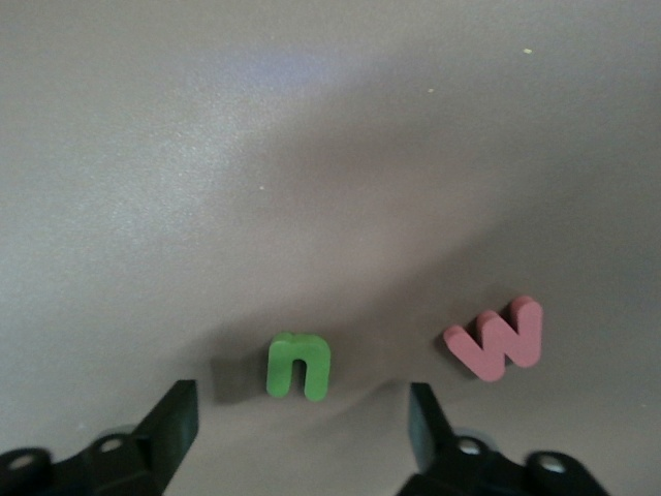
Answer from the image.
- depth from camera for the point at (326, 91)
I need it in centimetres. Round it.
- Approx. 14 centimetres
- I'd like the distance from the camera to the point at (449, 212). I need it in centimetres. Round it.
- Approx. 14 centimetres
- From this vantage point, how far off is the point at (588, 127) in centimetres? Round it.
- Approx. 14 centimetres
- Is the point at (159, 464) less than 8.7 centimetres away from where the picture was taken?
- No
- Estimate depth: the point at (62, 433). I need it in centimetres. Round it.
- Approx. 17 centimetres
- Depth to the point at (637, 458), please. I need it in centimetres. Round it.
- Approx. 17 centimetres
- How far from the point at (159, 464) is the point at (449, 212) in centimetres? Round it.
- Approx. 12 centimetres
